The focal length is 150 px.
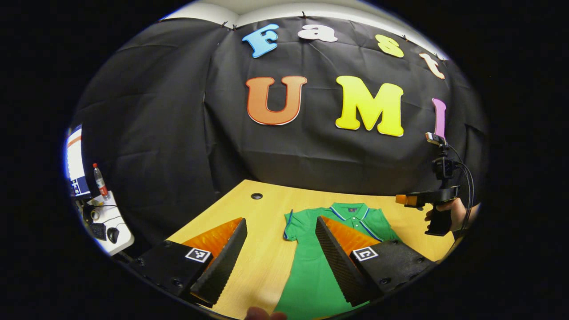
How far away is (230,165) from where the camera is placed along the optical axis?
74.7cm

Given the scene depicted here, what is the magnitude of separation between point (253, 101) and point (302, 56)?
380mm

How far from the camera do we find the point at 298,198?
1.943ft

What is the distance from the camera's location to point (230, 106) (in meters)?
0.633

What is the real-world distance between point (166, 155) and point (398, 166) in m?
1.127

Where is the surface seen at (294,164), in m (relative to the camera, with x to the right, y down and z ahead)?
(0.052, 0.011, 0.667)

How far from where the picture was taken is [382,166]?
1.813ft

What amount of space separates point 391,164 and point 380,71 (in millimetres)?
529

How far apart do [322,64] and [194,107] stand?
2.246 feet

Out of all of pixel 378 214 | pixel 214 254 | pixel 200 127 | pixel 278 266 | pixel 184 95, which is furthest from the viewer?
pixel 200 127

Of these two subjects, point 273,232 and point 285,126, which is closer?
point 273,232

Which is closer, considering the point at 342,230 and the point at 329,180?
the point at 342,230

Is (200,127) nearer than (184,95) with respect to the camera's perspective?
No

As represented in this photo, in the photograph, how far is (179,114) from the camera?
1.702 feet

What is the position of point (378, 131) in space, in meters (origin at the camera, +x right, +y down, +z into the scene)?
(0.428, -0.159, 0.518)

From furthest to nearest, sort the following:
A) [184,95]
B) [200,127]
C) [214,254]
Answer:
1. [200,127]
2. [184,95]
3. [214,254]

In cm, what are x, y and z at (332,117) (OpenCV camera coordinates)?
(21.7, -22.5, 56.9)

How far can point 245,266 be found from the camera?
25.0 cm

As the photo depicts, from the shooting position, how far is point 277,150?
66.4 centimetres

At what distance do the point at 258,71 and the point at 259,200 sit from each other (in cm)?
71.8

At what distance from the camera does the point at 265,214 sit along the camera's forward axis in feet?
1.567

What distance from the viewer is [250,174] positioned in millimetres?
740

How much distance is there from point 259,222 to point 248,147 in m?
0.416
